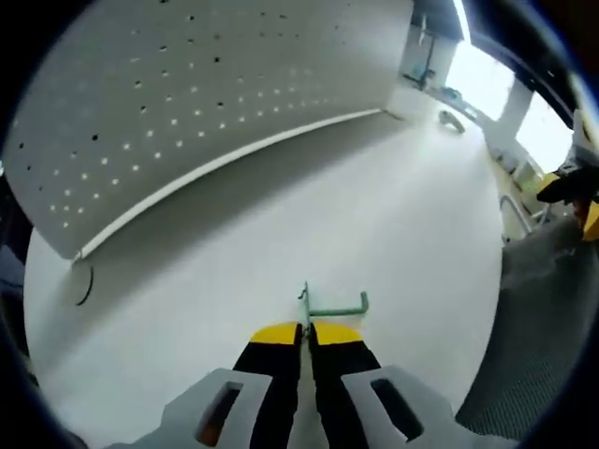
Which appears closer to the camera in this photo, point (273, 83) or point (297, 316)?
point (297, 316)

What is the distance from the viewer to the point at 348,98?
0.308 m

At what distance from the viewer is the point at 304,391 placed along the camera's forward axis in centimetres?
9.5

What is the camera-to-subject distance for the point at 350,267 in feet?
0.506

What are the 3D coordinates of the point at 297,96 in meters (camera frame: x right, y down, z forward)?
(-0.007, -0.181, 0.230)

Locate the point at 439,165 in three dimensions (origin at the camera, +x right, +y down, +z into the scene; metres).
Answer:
(0.256, -0.119, 0.294)

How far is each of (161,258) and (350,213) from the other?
0.180 metres

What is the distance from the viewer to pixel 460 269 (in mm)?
160

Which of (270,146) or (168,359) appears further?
(270,146)

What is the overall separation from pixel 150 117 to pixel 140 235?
0.113 metres

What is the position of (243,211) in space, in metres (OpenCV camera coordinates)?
(-0.054, -0.016, 0.178)

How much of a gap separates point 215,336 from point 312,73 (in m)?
0.314

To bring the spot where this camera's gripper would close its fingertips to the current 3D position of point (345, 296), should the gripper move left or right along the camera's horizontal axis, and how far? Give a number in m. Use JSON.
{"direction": "right", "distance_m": 0.035}

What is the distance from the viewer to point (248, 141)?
229 millimetres

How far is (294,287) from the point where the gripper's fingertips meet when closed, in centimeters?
1.8

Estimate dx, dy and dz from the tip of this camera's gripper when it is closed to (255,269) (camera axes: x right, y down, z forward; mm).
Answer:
(-33, -20, 21)

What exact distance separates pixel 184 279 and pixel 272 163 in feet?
0.531

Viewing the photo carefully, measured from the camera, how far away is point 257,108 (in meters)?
0.202

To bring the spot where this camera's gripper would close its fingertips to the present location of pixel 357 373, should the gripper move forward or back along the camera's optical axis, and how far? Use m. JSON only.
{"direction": "back", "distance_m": 0.069}

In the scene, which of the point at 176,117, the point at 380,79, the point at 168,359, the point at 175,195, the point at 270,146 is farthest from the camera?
the point at 380,79

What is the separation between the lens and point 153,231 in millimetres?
153

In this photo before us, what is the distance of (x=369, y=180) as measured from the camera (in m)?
0.228

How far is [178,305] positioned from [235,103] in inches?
8.00

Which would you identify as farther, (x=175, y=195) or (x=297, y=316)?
(x=175, y=195)

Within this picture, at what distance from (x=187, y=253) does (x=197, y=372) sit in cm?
9.6

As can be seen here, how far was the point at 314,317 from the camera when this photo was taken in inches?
5.02

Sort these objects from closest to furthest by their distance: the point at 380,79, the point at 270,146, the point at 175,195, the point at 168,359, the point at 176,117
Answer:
the point at 168,359
the point at 176,117
the point at 175,195
the point at 270,146
the point at 380,79
